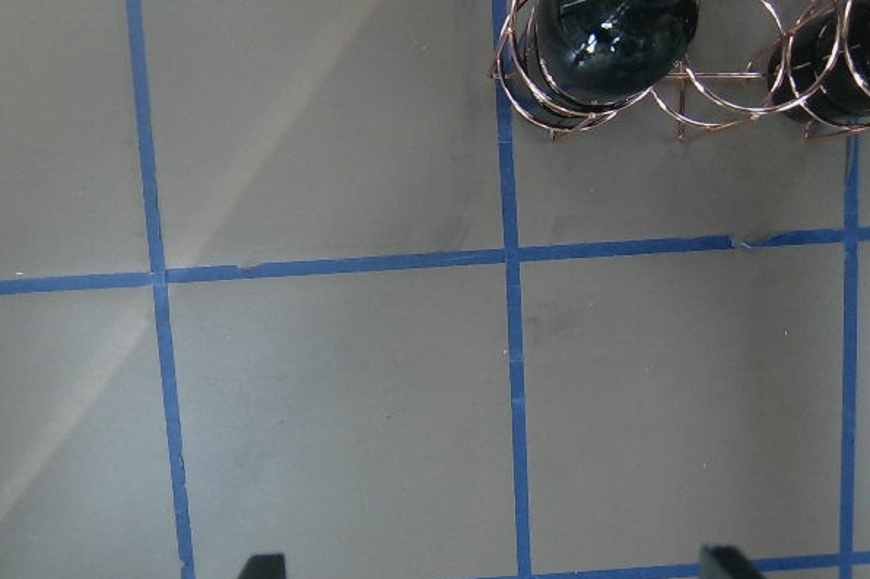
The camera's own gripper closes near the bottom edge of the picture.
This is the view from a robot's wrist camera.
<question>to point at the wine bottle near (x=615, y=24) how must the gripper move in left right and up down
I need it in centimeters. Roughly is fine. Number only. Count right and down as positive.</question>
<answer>[+6, -17]</answer>
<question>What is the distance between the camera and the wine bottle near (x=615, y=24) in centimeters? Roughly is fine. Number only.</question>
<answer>28</answer>
